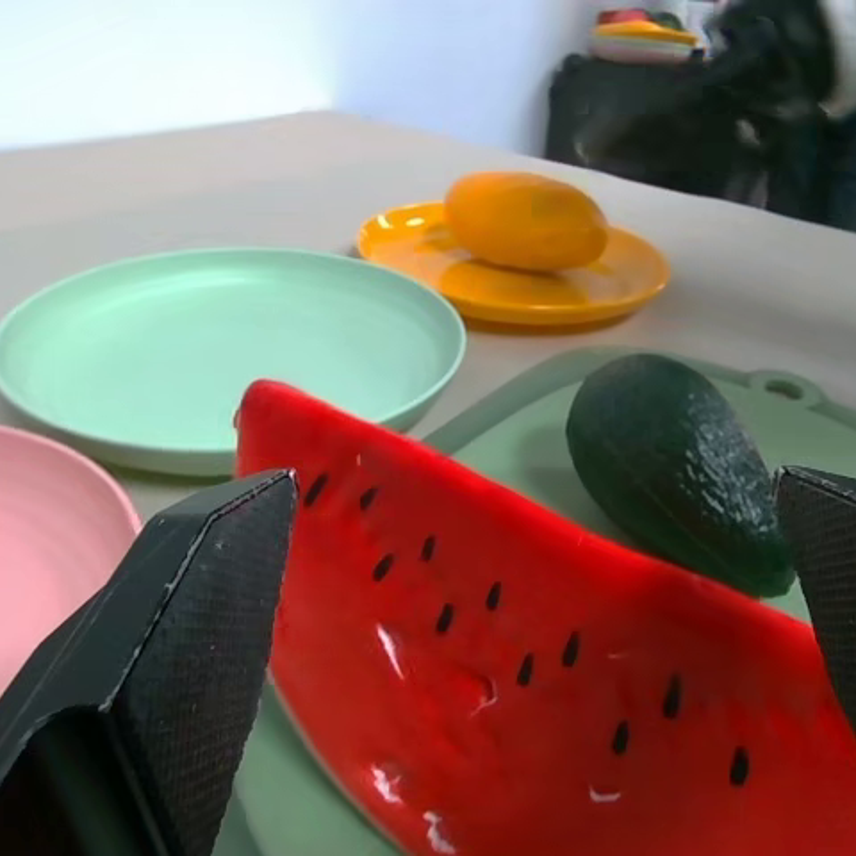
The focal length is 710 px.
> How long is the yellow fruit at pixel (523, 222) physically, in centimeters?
Approx. 10 cm.
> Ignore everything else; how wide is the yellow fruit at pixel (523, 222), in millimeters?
Approx. 56 mm.
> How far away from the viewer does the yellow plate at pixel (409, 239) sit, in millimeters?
Approx. 468 mm.
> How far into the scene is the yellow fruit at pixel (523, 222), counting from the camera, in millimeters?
Approx. 408 mm.
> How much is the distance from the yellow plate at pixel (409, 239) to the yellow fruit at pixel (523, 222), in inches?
Approx. 4 in.
